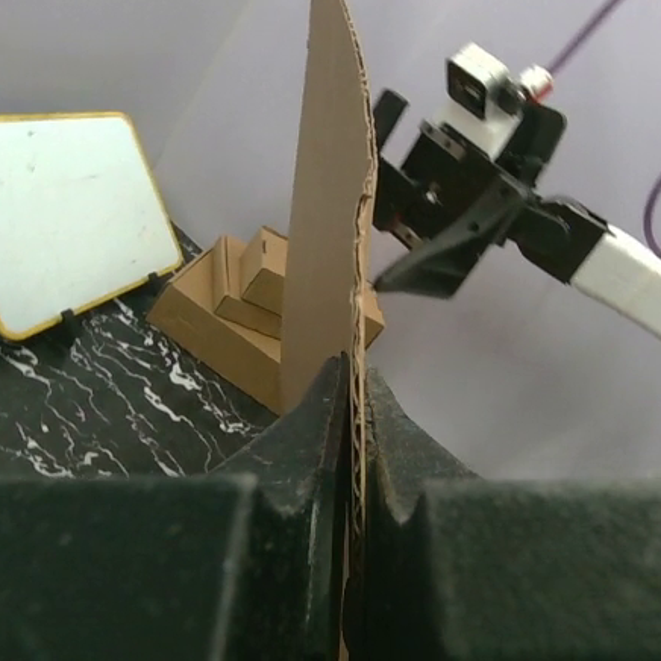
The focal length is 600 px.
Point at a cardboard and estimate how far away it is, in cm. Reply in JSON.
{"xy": [231, 305], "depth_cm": 71.1}
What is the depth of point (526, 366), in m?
0.852
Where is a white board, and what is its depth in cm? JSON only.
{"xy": [49, 202], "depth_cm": 62.5}
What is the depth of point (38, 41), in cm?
62.1
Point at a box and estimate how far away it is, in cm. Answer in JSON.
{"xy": [266, 255], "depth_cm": 71.1}
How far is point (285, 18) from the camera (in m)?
0.836
